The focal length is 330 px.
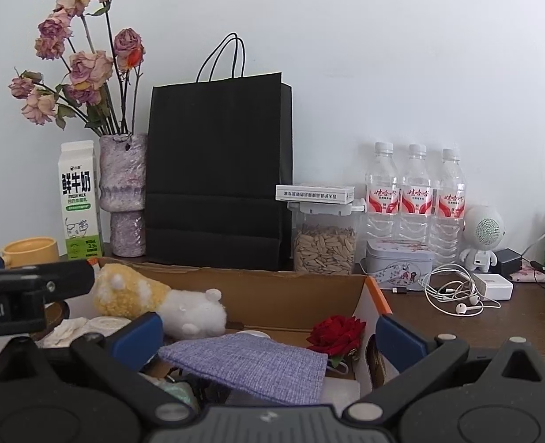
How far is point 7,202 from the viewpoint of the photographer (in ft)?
2.689

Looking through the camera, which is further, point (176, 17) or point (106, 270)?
point (176, 17)

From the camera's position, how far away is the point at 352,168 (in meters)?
0.585

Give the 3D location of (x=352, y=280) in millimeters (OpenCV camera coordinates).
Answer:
(83, 61, 330)

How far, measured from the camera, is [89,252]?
565 millimetres

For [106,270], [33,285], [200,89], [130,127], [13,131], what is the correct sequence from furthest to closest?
[13,131], [130,127], [200,89], [106,270], [33,285]

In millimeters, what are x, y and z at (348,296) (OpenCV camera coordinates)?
(80, 78, 333)

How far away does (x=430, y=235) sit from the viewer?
52.8cm

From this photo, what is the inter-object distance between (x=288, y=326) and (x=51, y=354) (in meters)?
0.297

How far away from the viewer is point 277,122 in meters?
0.486

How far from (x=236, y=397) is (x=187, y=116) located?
1.542 feet

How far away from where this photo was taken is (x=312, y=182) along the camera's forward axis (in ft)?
1.984

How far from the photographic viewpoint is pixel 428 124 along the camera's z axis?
538mm

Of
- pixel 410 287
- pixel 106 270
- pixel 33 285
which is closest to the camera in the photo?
pixel 33 285

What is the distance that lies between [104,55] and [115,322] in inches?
17.54

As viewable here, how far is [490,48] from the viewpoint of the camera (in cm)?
47.5

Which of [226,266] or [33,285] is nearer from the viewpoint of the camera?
[33,285]

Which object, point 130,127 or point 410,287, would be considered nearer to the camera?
point 410,287

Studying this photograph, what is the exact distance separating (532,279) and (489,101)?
346 mm

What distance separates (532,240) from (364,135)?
0.418 meters

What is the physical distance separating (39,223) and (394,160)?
3.066ft

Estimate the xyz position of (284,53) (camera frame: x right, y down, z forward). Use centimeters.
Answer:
(2.3, -32.2, 57.2)

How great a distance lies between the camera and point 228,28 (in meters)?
0.583
